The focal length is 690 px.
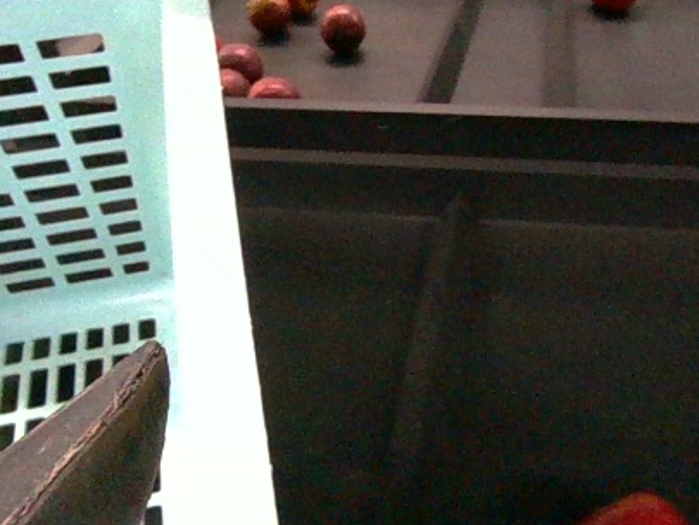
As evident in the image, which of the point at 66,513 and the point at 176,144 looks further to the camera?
the point at 176,144

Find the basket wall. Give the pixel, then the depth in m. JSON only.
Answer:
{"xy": [16, 177], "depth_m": 0.318}

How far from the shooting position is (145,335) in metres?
0.37

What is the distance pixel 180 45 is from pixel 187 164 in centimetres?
5.4

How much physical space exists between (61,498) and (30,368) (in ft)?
1.05

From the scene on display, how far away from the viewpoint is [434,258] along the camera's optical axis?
646mm

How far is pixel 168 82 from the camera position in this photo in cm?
21.7

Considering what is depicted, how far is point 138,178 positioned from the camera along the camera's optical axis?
0.33 m

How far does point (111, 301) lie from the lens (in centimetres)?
38.2

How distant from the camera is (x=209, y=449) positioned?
5.53 inches

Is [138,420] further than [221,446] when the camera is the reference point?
No

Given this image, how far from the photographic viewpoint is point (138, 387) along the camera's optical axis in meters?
0.09

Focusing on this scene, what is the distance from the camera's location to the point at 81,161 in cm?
31.8

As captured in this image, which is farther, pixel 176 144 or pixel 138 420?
pixel 176 144

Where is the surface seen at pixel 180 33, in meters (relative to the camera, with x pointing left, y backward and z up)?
(0.057, -0.230, 0.077)

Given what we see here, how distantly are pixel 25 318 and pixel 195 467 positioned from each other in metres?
0.28

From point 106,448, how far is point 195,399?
0.07 m

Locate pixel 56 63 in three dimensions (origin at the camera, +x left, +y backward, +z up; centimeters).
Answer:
(12.0, -28.3, 8.2)
